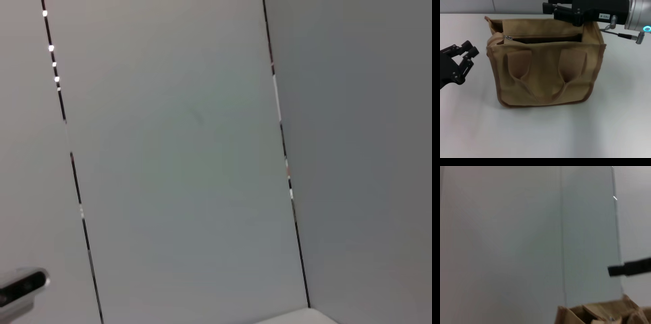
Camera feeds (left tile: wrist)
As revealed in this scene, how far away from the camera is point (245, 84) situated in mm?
829

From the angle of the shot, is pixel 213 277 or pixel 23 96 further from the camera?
pixel 213 277

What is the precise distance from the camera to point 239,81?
0.825 m

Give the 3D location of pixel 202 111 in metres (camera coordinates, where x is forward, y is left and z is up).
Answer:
(0.803, 0.036, 0.102)

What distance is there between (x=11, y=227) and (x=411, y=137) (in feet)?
2.142

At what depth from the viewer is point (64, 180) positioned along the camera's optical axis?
28.78 inches

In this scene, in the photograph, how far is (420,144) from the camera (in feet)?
1.838

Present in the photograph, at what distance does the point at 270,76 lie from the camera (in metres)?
0.844

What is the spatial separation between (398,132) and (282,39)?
12.68 inches

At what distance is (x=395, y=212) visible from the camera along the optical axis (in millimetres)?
619

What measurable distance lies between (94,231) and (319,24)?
54.1cm

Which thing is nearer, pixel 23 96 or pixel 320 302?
pixel 23 96

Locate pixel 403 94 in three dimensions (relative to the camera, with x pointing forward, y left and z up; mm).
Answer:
(571, -253, 95)

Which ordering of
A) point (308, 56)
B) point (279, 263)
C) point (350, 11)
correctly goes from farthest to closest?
point (279, 263) > point (308, 56) > point (350, 11)

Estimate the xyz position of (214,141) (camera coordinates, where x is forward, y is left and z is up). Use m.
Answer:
(0.814, 0.011, 0.042)

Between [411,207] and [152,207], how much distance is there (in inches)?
17.56

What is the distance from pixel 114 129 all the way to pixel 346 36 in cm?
43.1

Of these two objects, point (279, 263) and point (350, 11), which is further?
point (279, 263)

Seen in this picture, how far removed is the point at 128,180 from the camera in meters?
0.765

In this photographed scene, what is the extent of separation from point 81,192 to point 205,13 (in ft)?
1.355

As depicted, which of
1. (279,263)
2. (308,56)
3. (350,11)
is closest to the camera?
(350,11)

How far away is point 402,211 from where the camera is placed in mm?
608

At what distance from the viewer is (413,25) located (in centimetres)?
54.0
